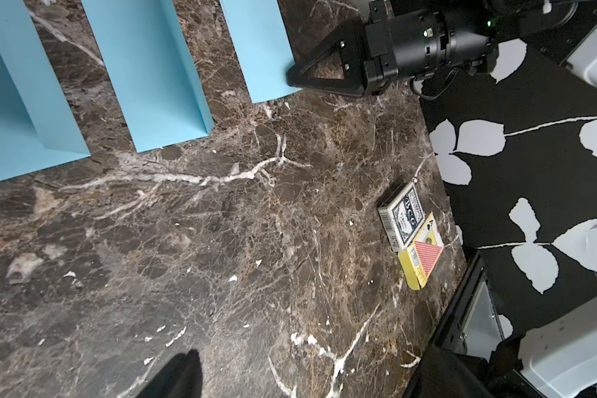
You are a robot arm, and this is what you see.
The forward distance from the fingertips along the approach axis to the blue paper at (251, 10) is 31 centimeters.
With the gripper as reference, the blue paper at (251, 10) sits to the left.
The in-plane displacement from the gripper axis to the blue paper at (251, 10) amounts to 6 centimeters to the left and 9 centimeters up.
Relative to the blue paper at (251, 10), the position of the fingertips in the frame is lower.
